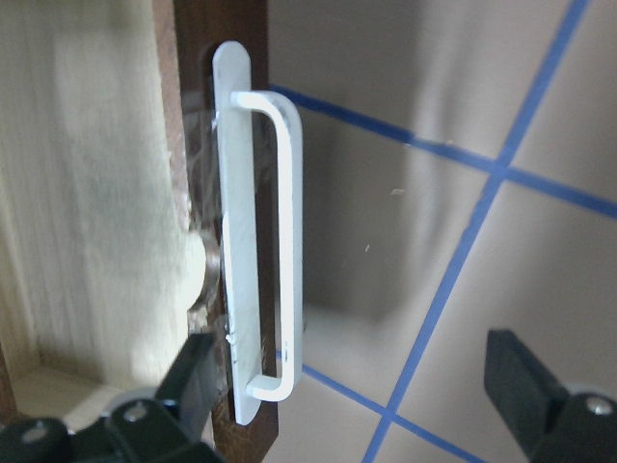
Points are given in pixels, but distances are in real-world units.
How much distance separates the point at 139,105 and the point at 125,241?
9.6 cm

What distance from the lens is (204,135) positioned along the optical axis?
0.19 meters

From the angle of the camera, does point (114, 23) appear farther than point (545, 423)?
Yes

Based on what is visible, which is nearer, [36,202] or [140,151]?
[140,151]

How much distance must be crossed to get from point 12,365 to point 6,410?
0.312ft

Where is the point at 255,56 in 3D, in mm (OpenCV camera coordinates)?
(-28, -81, 210)

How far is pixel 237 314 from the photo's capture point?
9.07 inches

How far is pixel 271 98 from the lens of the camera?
0.644 feet

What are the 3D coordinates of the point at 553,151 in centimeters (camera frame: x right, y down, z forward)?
(15.3, -5.0, 29.0)

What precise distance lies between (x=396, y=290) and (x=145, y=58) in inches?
9.74

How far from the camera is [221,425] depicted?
0.805ft

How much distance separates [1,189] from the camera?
356mm

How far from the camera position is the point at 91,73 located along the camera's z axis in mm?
276

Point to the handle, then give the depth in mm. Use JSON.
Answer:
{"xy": [281, 241], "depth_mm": 219}

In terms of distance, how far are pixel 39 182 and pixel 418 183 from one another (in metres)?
0.28

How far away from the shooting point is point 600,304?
0.31 meters

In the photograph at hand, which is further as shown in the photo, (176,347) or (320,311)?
(320,311)

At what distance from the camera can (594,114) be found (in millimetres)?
274
